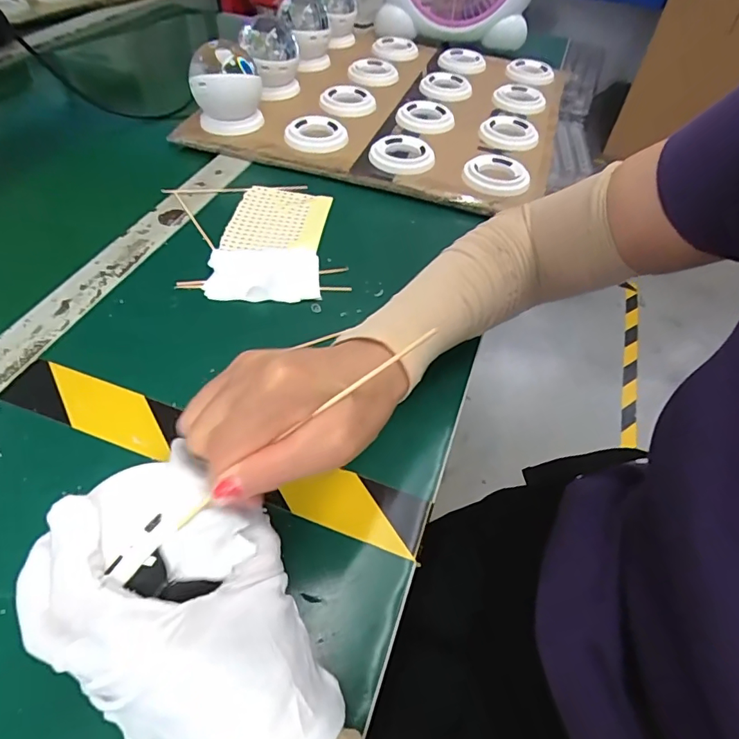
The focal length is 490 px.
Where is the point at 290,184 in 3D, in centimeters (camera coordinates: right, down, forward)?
(-8.7, -20.1, 52.8)

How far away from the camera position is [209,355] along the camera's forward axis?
0.362 m

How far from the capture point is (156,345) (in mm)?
369

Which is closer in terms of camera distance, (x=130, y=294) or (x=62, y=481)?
(x=62, y=481)

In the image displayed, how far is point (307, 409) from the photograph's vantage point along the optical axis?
210mm

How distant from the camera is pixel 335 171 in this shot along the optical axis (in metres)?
0.539

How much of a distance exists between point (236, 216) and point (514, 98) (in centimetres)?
44.9

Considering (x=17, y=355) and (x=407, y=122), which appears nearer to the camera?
(x=17, y=355)

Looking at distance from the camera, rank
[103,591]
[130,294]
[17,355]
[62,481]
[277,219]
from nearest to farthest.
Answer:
[103,591] < [62,481] < [17,355] < [130,294] < [277,219]

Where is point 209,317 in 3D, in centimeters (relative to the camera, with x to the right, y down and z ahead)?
(-12.9, -4.2, 39.2)

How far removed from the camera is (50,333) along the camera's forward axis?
0.370m

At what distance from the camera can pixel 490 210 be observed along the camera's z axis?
50.6 centimetres

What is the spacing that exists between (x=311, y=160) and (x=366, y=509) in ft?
1.344

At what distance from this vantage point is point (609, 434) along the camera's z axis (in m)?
1.804

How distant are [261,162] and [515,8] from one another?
588 mm

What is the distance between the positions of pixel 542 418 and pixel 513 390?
6.40 inches

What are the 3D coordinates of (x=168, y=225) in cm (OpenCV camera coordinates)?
(-19.5, -14.0, 46.8)

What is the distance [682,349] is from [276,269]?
148.8 cm

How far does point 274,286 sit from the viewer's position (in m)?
0.406

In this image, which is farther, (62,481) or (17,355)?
(17,355)

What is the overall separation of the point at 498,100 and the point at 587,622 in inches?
25.47

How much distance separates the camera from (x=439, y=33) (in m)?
0.831

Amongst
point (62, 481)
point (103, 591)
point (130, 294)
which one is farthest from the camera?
point (130, 294)
